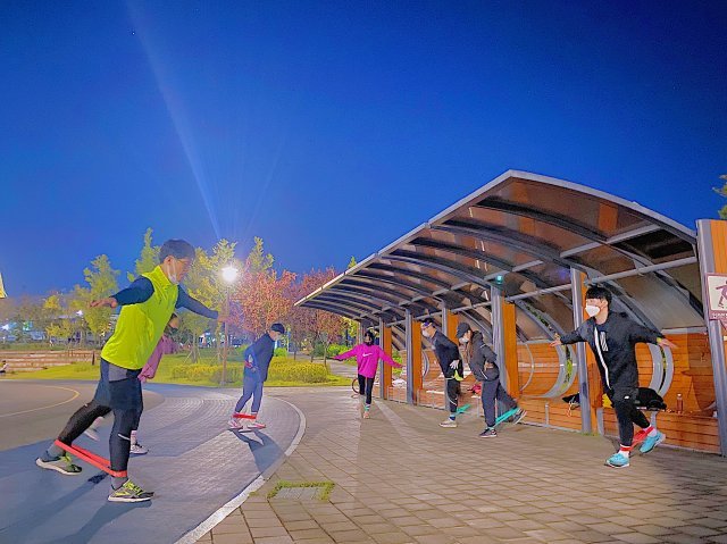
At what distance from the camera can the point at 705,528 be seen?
406 centimetres

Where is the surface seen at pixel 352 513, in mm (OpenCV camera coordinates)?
(-84, 1875, 4617)

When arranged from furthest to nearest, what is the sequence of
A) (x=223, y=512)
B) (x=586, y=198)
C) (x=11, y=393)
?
(x=11, y=393), (x=586, y=198), (x=223, y=512)

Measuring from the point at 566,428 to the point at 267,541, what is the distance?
7.31 meters

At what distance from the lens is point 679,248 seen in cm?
767

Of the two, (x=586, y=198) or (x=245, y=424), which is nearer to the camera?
(x=586, y=198)

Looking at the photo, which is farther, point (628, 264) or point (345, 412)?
point (345, 412)

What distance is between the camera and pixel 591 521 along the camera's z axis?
169 inches

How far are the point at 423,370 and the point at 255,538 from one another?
1511 centimetres

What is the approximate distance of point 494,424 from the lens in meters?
9.53

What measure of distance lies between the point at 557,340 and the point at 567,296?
3251 millimetres

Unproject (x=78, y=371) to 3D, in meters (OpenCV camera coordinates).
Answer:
(-21.50, 7.55, 45.00)

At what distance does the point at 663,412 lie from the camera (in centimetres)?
795

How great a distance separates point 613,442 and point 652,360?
1538mm

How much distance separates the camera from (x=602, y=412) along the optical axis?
9.06 meters

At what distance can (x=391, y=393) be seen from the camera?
19.3 m

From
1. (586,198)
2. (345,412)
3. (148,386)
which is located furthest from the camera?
(148,386)

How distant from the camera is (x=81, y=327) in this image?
6600cm

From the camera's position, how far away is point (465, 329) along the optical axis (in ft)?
34.7

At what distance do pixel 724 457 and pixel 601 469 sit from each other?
1674 millimetres

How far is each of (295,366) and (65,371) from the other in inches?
873

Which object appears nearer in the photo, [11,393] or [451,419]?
[451,419]

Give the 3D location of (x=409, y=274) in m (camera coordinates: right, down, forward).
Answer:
(1.03, 0.05, 13.39)
